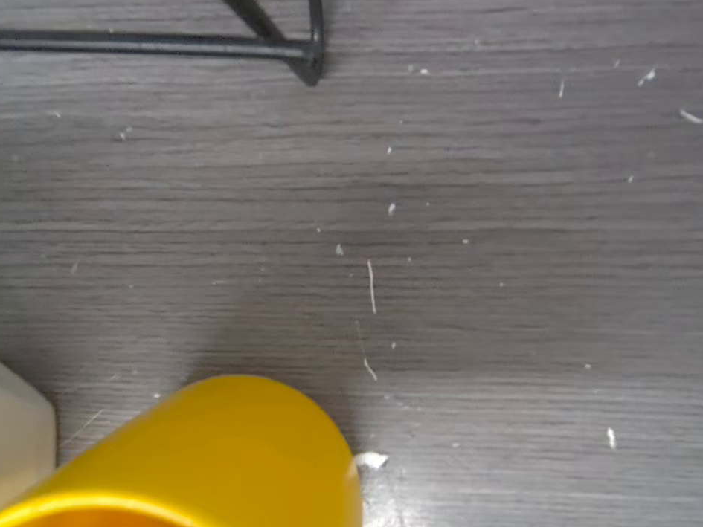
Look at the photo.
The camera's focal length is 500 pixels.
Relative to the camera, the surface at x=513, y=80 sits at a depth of 167 mm.
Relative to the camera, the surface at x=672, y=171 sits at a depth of 165 mm.
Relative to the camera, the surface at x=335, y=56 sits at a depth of 169 mm.
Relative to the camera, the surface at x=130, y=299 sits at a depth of 172 mm.
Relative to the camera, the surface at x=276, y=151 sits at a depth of 169 mm.
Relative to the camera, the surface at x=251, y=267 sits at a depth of 170 mm.
